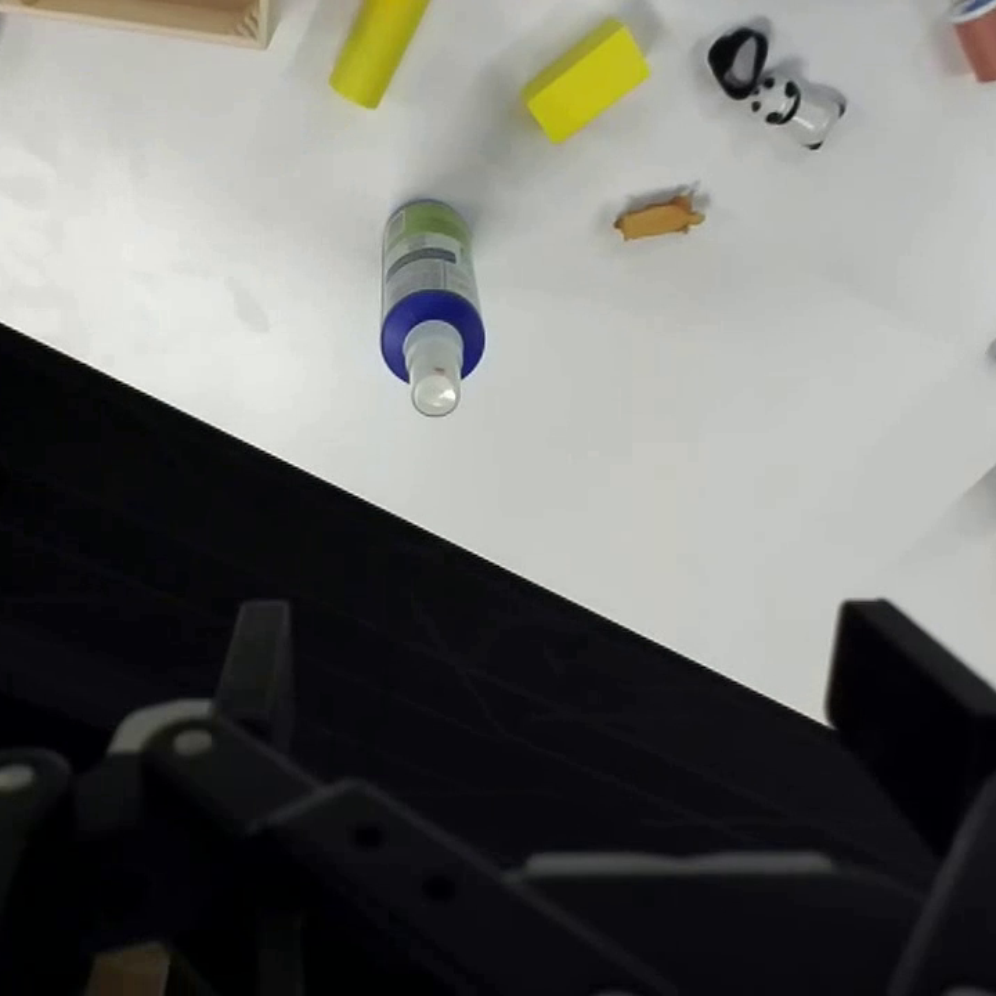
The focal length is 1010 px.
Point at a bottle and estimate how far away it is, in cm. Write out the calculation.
Location: (430, 323)
Endpoints: (382, 308), (477, 308)
Size in pixels = 477 − 382 = 95 px
Physical size ≈ 4.4 cm
Distance = focal length × physical size ÷ size in pixels = 1010 × 4.4 ÷ 95 = 46.8 cm
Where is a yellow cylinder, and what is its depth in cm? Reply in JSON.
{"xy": [357, 74], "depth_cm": 51.4}
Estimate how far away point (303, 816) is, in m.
0.094
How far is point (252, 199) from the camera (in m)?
0.583
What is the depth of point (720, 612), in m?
0.759
